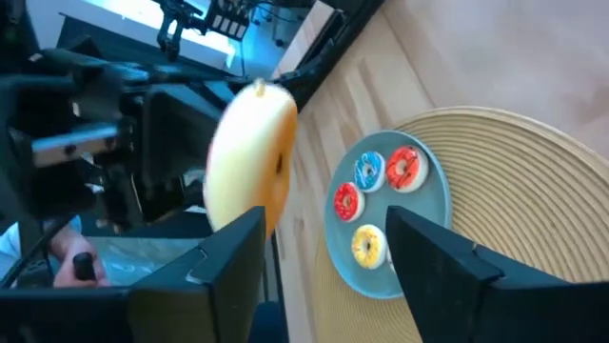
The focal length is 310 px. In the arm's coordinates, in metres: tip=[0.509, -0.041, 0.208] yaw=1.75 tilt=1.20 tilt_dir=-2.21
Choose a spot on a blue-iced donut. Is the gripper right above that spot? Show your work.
Blue-iced donut: pixel (371, 161)
Going straight down, the gripper lands at: (590, 257)
Offset right in the picture ≈ -0.165 m
Offset up in the picture ≈ 0.126 m
Picture right, in the arm's axes = (cos(yaw), sin(yaw)) = (cos(1.75), sin(1.75)) = (-0.178, 0.984)
Picture up, in the arm's axes = (-sin(yaw), cos(yaw)) = (-0.984, -0.178)
Move = offset right × picture right + offset up × picture up = -0.165 × (-0.178, 0.984) + 0.126 × (-0.984, -0.178) = (-0.095, -0.185) m
Target = tip + move = (0.509, -0.041) + (-0.095, -0.185) = (0.414, -0.226) m
Length of the move = √((-0.095)² + (-0.185)²) = 0.208 m
Lined up (within 0.02 m)? 0.208 ≥ 0.02, so no
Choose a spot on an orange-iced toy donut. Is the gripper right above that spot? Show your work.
Orange-iced toy donut: pixel (406, 163)
Going straight down, the gripper lands at: (590, 257)
Offset right in the picture ≈ -0.115 m
Offset up in the picture ≈ 0.105 m
Picture right, in the arm's axes = (cos(yaw), sin(yaw)) = (cos(1.75), sin(1.75)) = (-0.178, 0.984)
Picture up, in the arm's axes = (-sin(yaw), cos(yaw)) = (-0.984, -0.178)
Move = offset right × picture right + offset up × picture up = -0.115 × (-0.178, 0.984) + 0.105 × (-0.984, -0.178) = (-0.083, -0.132) m
Target = tip + move = (0.509, -0.041) + (-0.083, -0.132) = (0.426, -0.173) m
Length of the move = √((-0.083)² + (-0.132)²) = 0.156 m
Lined up (within 0.02 m)? 0.156 ≥ 0.02, so no
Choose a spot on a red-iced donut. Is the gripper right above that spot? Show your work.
Red-iced donut: pixel (349, 204)
Going straight down, the gripper lands at: (590, 257)
Offset right in the picture ≈ -0.212 m
Offset up in the picture ≈ 0.085 m
Picture right, in the arm's axes = (cos(yaw), sin(yaw)) = (cos(1.75), sin(1.75)) = (-0.178, 0.984)
Picture up, in the arm's axes = (-sin(yaw), cos(yaw)) = (-0.984, -0.178)
Move = offset right × picture right + offset up × picture up = -0.212 × (-0.178, 0.984) + 0.085 × (-0.984, -0.178) = (-0.046, -0.224) m
Target = tip + move = (0.509, -0.041) + (-0.046, -0.224) = (0.463, -0.265) m
Length of the move = √((-0.046)² + (-0.224)²) = 0.229 m
Lined up (within 0.02 m)? 0.229 ≥ 0.02, so no
